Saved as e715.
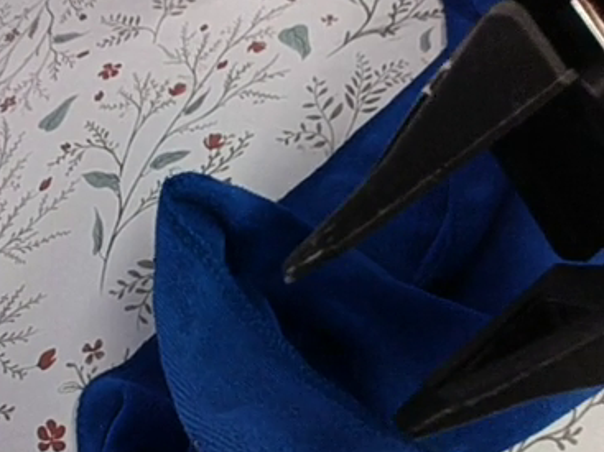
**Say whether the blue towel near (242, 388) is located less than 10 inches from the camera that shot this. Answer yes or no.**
Yes

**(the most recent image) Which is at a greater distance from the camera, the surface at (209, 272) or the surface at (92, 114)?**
The surface at (92, 114)

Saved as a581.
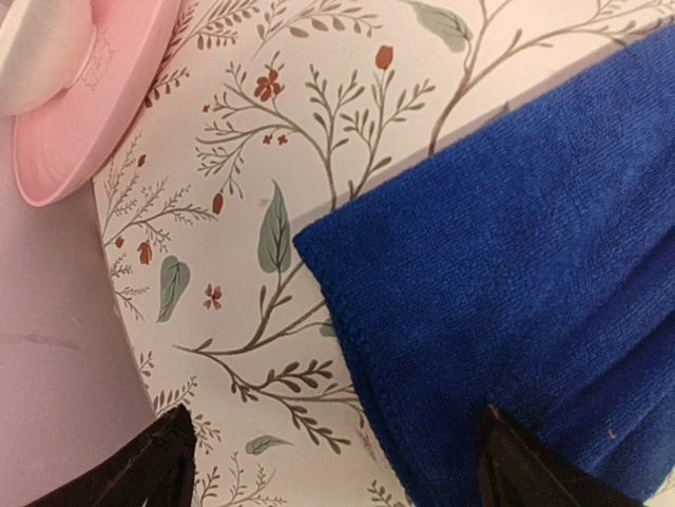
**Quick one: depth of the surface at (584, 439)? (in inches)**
About 3.0 inches

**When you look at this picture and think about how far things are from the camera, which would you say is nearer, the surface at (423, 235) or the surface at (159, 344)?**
The surface at (423, 235)

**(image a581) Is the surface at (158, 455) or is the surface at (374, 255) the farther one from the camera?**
The surface at (374, 255)

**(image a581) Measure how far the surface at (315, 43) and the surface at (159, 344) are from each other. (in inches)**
About 5.9 inches

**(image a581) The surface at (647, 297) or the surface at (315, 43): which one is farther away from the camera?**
The surface at (315, 43)

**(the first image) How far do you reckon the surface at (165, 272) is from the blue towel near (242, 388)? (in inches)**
About 2.0 inches

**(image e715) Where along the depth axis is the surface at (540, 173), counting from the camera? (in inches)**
About 6.0 inches

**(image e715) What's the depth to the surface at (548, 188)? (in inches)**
About 6.0 inches

